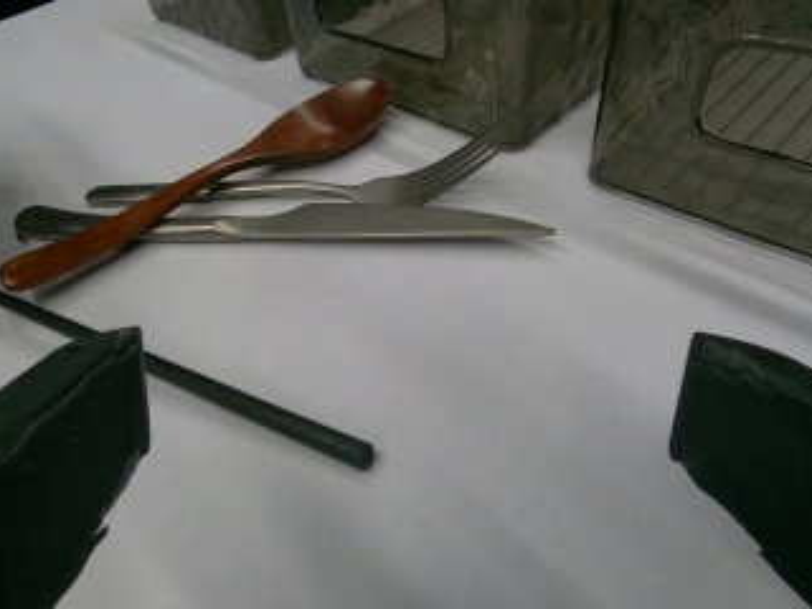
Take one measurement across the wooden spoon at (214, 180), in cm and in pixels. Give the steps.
Actual span ~ 17.5 cm
Edge pixels: (4, 286), (387, 94)
Apparent span = sqrt((387 - 4)**2 + (286 - 94)**2) = 428 px
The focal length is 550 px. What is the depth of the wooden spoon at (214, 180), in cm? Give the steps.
Depth = focal length * actual span / apparent span = 550 * 17.5 / 428 = 22.5 cm
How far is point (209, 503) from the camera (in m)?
0.148
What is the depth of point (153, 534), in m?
0.145
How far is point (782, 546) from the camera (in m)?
0.068
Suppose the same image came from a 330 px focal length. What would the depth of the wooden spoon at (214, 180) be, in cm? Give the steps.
Depth = focal length * actual span / apparent span = 330 * 17.5 / 428 = 13.5 cm
